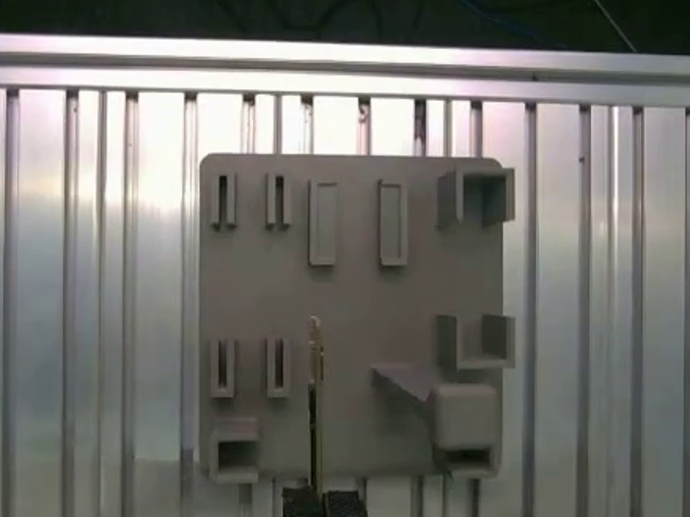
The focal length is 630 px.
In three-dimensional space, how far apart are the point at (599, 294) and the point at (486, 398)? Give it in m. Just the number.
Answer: 0.208
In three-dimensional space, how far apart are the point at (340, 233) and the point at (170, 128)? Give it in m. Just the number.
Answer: 0.136
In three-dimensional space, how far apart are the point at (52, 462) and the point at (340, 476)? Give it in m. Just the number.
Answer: 0.194
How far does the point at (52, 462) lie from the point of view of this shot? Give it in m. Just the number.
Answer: 0.395
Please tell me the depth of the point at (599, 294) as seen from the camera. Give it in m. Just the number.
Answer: 0.461
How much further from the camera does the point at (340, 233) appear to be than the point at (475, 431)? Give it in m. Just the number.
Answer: 0.133
